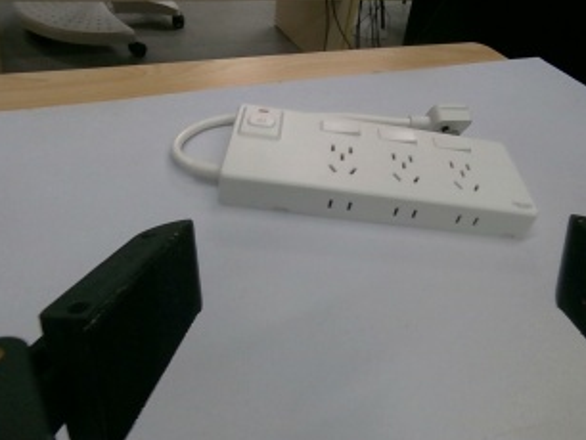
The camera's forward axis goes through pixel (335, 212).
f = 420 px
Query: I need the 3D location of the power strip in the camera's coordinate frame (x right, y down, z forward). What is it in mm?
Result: -5, -31, 277
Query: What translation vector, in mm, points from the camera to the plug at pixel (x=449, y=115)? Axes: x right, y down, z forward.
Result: 93, -80, 342
